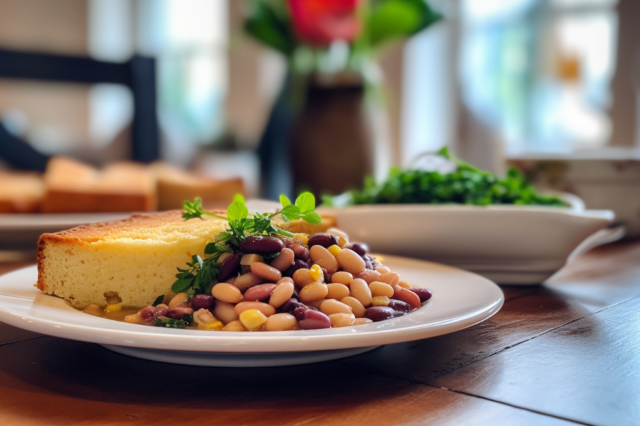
- How long does the bean medley measure from end to end in millimeters?
- 144 mm.
- What is the longest measurement of the fresh herb garnish seen at (x=445, y=188) in millimeters?
- 171 mm.
- The cornbread slice seen at (x=121, y=257) to the fresh herb garnish seen at (x=445, y=188), how far in millimeters?
- About 268 mm.
- Which one is more distant from the lens: the bean medley or the fresh herb garnish seen at (x=445, y=188)?
- Probably the fresh herb garnish.
- Tell me how far into the scene the white serving dish seen at (x=481, y=235) sits, measured from the camera. I need it in millimeters.
- Close to 572 mm.
